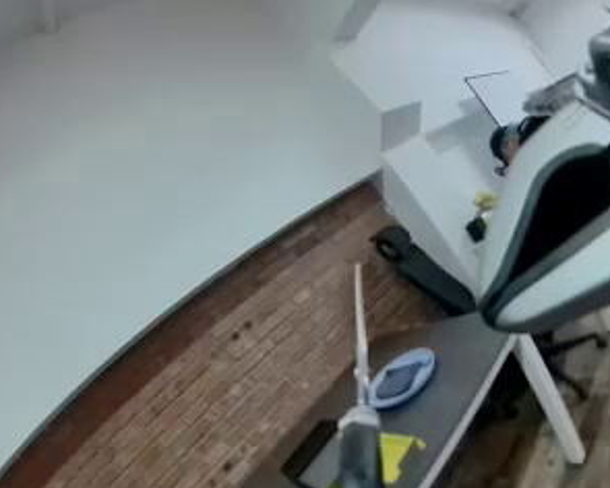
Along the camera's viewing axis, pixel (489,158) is 232.7 cm out.
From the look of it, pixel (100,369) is 94.5 cm from the camera.
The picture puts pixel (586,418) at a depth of 84.1 cm.
